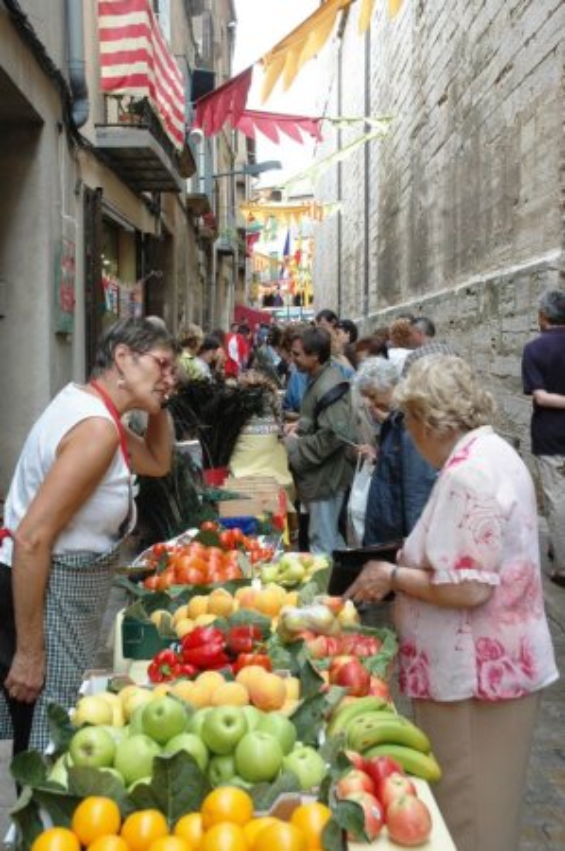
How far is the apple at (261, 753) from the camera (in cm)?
218.9
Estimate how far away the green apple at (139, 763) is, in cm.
219.9
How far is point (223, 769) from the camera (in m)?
2.24
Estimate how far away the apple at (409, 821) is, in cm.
207.6
